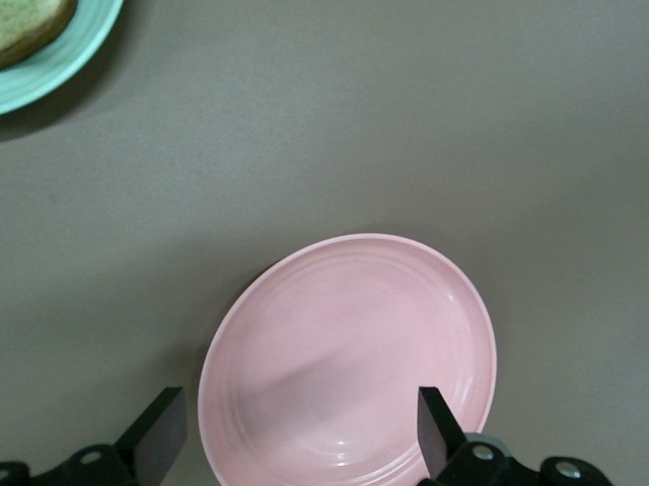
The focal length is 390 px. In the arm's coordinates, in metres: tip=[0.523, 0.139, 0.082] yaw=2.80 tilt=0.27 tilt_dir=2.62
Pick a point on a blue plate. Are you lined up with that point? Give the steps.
Blue plate: pixel (25, 81)
Where the gripper would land: (274, 329)
Gap right in the image ≈ -0.117 m
Gap up in the image ≈ 0.141 m
Image right, in the arm's axes = (cos(yaw), sin(yaw)) = (cos(2.80), sin(2.80)) = (-0.942, 0.335)
Image up, in the arm's axes = (-sin(yaw), cos(yaw)) = (-0.335, -0.942)
Move = gap right * image right + gap up * image up = -0.117 * (-0.942, 0.335) + 0.141 * (-0.335, -0.942) = (0.063, -0.172) m
Goal = tip + move = (0.523, 0.139) + (0.063, -0.172) = (0.586, -0.033) m
Length of the move = sqrt(0.063^2 + (-0.172)^2) = 0.183 m
Lined up (within 0.02 m)? 0.183 >= 0.02, so no
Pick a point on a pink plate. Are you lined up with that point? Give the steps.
Pink plate: pixel (322, 353)
Where the gripper would land: (274, 329)
Gap right in the image ≈ 0.031 m
Gap up in the image ≈ -0.021 m
Image right, in the arm's axes = (cos(yaw), sin(yaw)) = (cos(2.80), sin(2.80)) = (-0.942, 0.335)
Image up, in the arm's axes = (-sin(yaw), cos(yaw)) = (-0.335, -0.942)
Move = gap right * image right + gap up * image up = 0.031 * (-0.942, 0.335) + (-0.021) * (-0.335, -0.942) = (-0.022, 0.030) m
Goal = tip + move = (0.523, 0.139) + (-0.022, 0.030) = (0.501, 0.169) m
Length of the move = sqrt((-0.022)^2 + 0.030^2) = 0.037 m
Lined up (within 0.02 m)? 0.037 >= 0.02, so no
